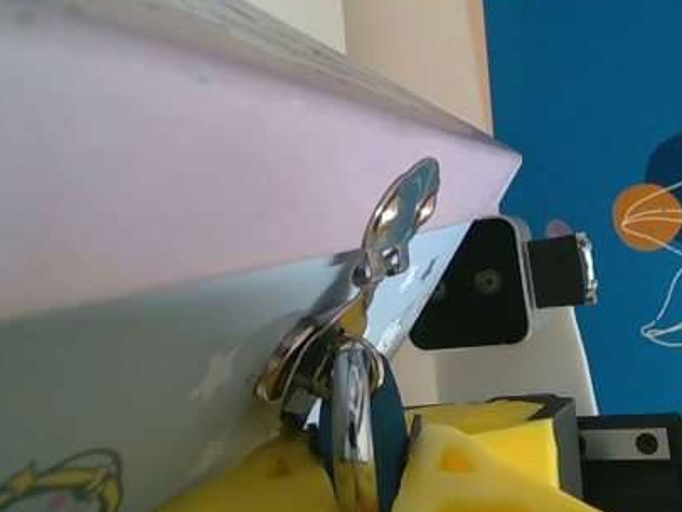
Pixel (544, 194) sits 622 millimeters from the camera.
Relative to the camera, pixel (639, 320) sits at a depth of 612 millimeters.
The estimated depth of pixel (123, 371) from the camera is 61 millimeters.
